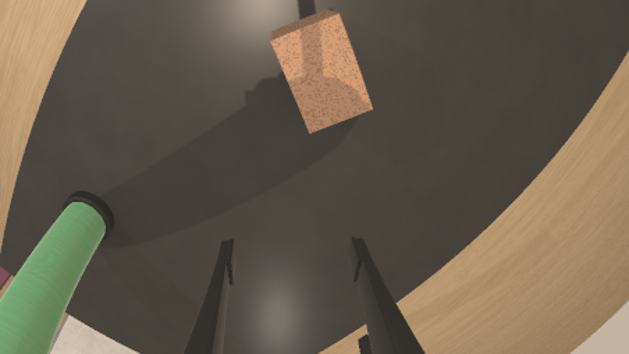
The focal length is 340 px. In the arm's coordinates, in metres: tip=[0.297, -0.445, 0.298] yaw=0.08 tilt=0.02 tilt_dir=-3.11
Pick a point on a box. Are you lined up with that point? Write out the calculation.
Box: pixel (322, 70)
Going straight down, the gripper lands at: (283, 82)
Error right in the image ≈ 0.034 m
Error up in the image ≈ 0.034 m
Image right, in the arm's axes = (cos(yaw), sin(yaw)) = (cos(0.08), sin(0.08)) = (0.997, 0.080)
Image up, in the arm's axes = (-sin(yaw), cos(yaw)) = (-0.080, 0.997)
Move = error right * image right + error up * image up = 0.034 * (0.997, 0.080) + 0.034 * (-0.080, 0.997) = (0.031, 0.037) m
New position = tip + move = (0.297, -0.445) + (0.031, 0.037) = (0.328, -0.408) m
Distance to move = sqrt(0.031^2 + 0.037^2) = 0.048 m
Lined up (within 0.02 m)? 0.048 >= 0.02, so no
